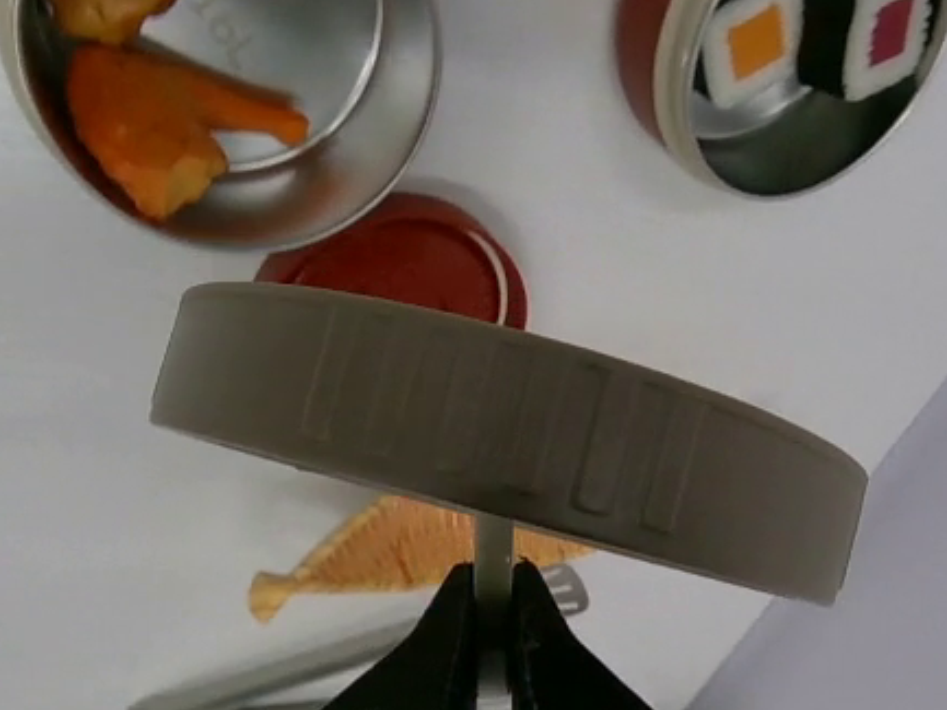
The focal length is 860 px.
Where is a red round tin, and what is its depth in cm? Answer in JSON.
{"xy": [646, 18], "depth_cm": 28.8}
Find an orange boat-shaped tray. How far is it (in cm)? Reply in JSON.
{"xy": [388, 553], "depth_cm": 43.1}
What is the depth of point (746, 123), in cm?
34.3
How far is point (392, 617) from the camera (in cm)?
51.2
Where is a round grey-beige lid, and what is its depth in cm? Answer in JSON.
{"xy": [504, 446], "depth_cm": 9.1}
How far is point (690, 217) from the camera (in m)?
0.389
